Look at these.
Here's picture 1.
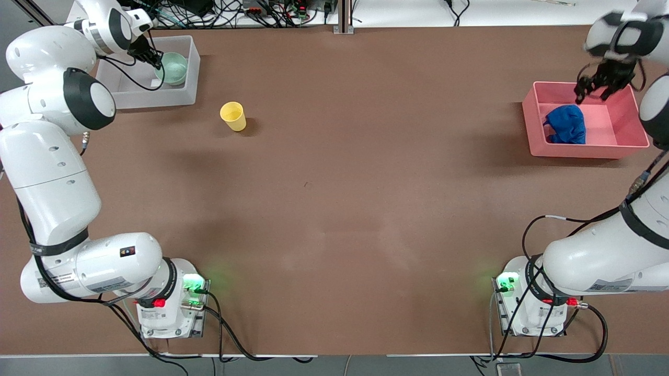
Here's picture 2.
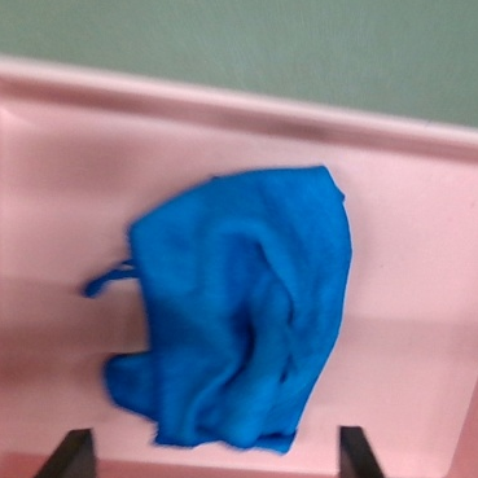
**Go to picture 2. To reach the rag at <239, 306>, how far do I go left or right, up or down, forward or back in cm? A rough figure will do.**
Right by 1 centimeter, then up by 2 centimeters, then forward by 11 centimeters

